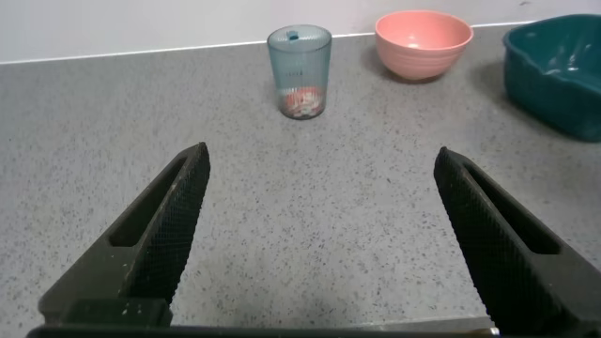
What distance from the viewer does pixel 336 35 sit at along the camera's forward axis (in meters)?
0.641

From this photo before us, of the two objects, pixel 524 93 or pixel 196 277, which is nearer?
pixel 196 277

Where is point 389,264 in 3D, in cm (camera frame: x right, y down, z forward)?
(9.0, 9.2, 28.9)

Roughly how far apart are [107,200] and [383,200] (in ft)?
1.070

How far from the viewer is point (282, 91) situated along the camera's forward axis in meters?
0.421

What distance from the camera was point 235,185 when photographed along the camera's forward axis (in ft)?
1.210

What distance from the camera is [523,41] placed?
438mm

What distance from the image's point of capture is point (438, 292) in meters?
0.269

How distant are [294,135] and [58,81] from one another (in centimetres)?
48.9

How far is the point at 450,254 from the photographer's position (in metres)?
0.292

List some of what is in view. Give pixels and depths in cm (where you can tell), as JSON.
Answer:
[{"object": "cup", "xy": [300, 57], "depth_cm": 37.3}, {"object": "bowl", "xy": [423, 42]}, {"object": "solid", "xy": [300, 99], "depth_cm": 42.3}]

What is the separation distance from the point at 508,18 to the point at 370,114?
439mm

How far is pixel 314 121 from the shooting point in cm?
44.5

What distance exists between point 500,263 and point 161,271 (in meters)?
0.092

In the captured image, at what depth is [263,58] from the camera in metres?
0.591

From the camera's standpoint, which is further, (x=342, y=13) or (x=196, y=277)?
(x=342, y=13)

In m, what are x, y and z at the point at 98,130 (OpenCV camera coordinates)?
(-0.299, -0.056, 0.458)

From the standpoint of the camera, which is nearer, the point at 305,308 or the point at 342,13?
the point at 305,308
